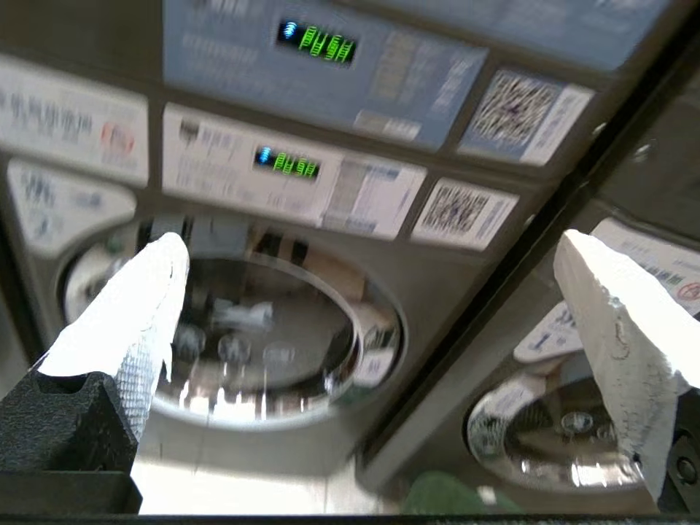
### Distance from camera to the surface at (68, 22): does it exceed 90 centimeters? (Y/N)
N

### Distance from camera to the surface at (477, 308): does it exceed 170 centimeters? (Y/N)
N

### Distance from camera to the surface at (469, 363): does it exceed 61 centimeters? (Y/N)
Y

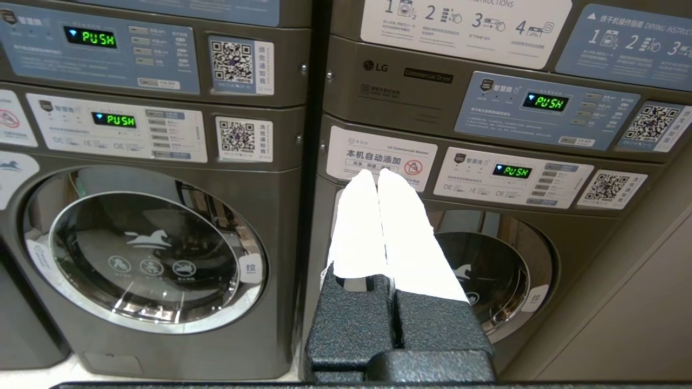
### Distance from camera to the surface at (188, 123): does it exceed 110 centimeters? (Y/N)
N

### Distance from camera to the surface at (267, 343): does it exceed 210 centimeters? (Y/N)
N

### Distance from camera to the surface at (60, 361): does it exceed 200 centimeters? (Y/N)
N

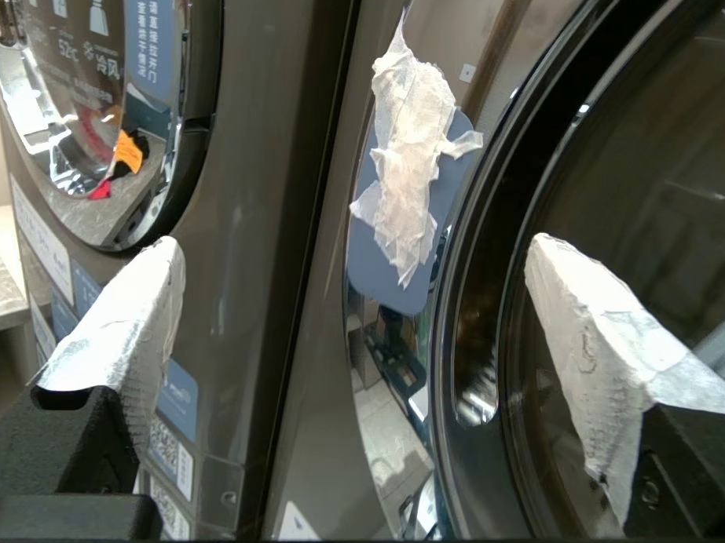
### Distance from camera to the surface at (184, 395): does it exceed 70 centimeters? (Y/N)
N

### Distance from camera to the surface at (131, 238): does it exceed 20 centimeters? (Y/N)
Y

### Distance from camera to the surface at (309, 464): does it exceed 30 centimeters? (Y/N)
Y

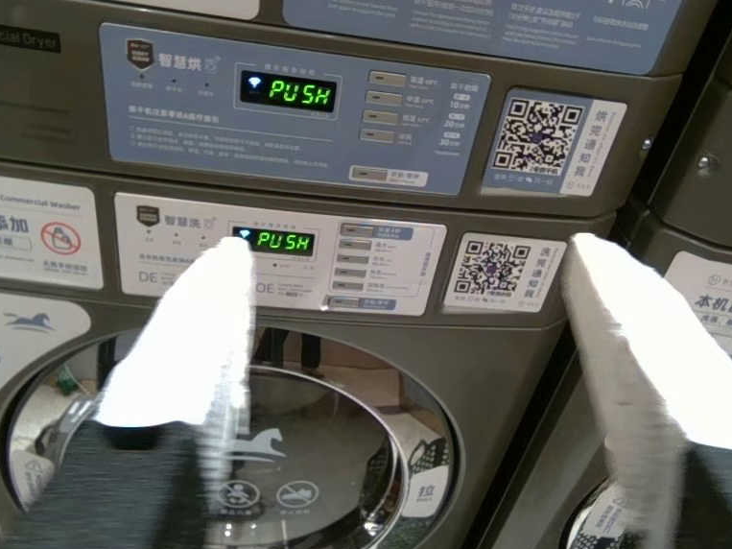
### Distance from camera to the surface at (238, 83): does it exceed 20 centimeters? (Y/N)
Y

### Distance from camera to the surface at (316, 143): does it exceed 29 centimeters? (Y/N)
Y

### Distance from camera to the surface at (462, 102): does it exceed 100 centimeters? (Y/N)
N

